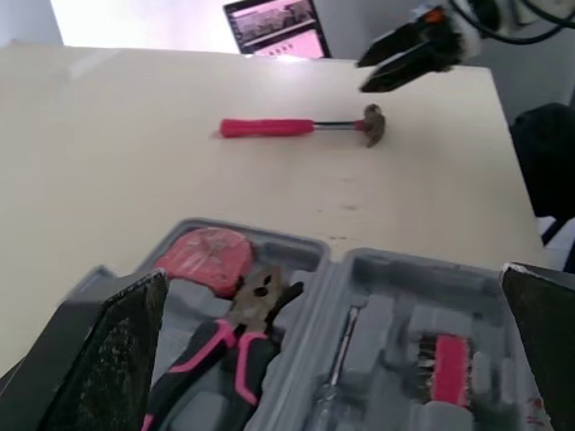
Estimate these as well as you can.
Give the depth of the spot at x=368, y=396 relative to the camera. About 247 mm
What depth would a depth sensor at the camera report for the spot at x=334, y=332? About 275 mm
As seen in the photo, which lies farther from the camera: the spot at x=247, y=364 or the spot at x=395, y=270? The spot at x=395, y=270
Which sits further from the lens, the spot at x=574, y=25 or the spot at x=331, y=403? The spot at x=574, y=25
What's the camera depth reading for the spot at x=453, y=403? About 230 mm
